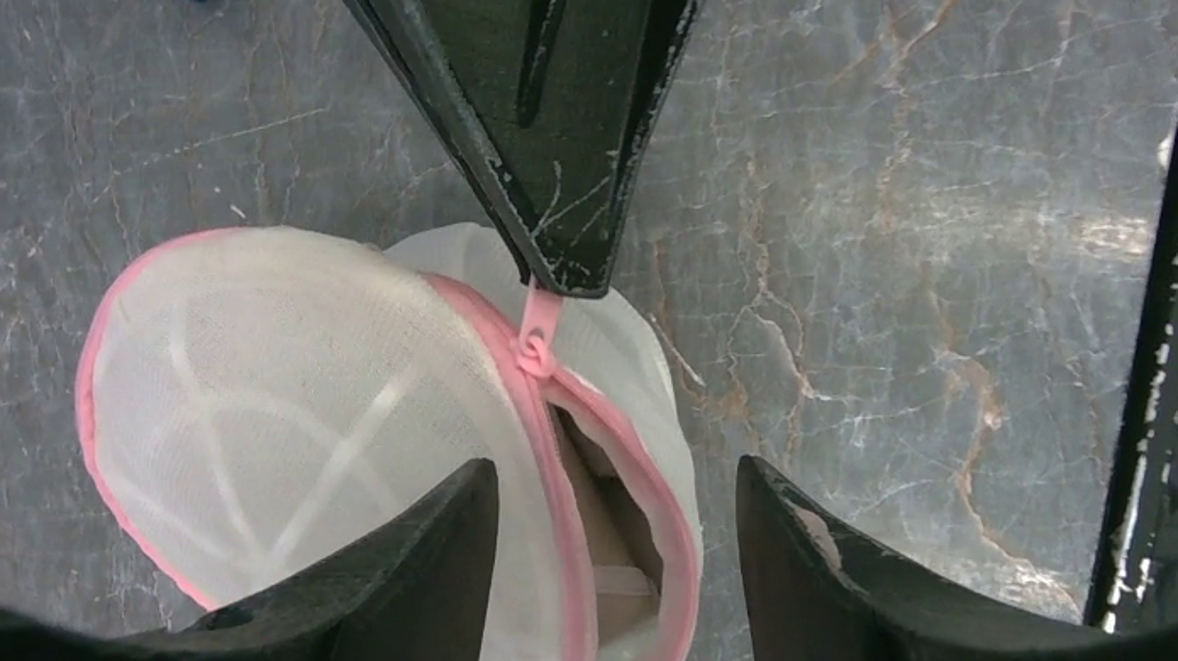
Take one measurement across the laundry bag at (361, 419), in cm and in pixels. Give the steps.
Actual span ≈ 15.7 cm
Opposite edges: (126, 271), (692, 627)
Apparent span = √((692 - 126)² + (627 - 271)²) = 669 px
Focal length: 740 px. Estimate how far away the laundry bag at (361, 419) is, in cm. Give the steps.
Distance from the camera = focal length · actual span / apparent span = 740 · 15.7 / 669 = 17.4 cm
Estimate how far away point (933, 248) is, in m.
0.263
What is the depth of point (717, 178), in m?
0.273
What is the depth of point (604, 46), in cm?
11.9
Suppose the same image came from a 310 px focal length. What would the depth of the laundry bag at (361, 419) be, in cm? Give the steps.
Distance from the camera = focal length · actual span / apparent span = 310 · 15.7 / 669 = 7.3 cm
